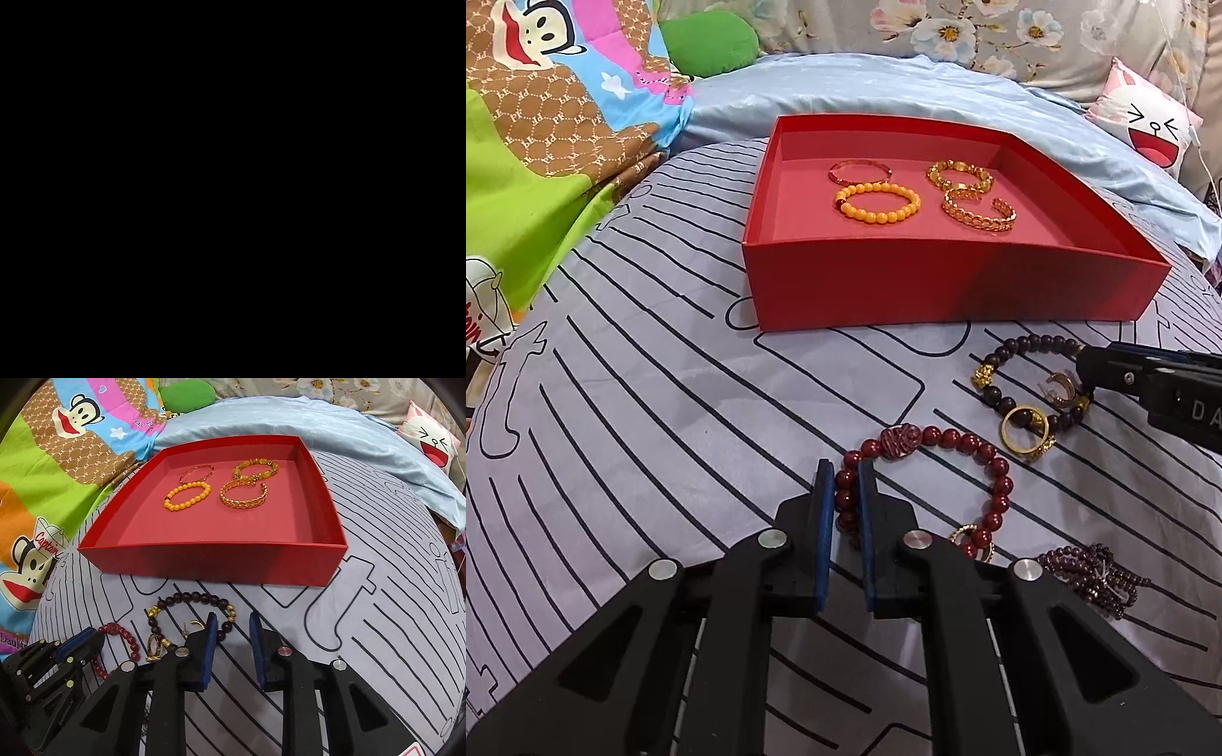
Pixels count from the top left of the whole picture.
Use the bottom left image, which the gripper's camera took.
### how far away is the surface at x=146, y=526 from the camera in this shot
~20.5 cm

### how far away is the red box near x=222, y=564 from the camera in this shot
~12.3 cm

### how far away is the surface at x=180, y=591 from the camera in this shot
~15.1 cm

### how far away is the surface at x=222, y=593 from the camera in this shot
~14.5 cm

### how far away is the surface at x=130, y=437 from the camera in this shot
~36.8 cm

### how far away is the surface at x=224, y=454 from the camera in this shot
~25.7 cm

### For the log: distance between the red box near x=222, y=564 and the surface at x=260, y=522?
~8.0 cm

### Range to the surface at x=260, y=522?
~17.7 cm

